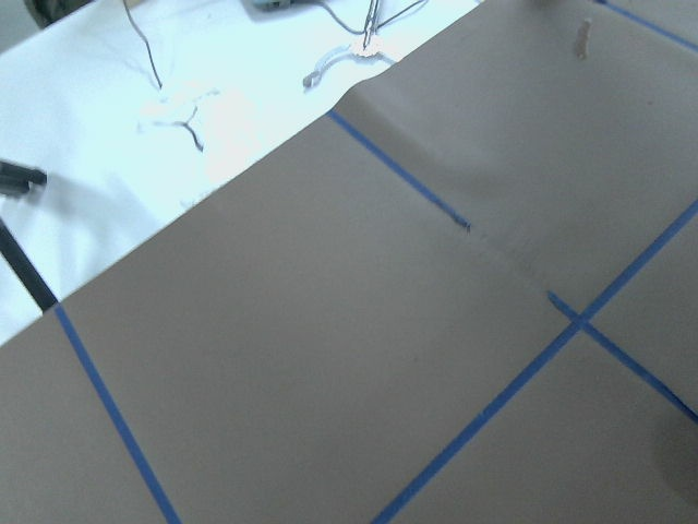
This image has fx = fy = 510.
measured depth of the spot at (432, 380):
484 mm
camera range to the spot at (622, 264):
517 mm
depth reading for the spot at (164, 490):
467 mm
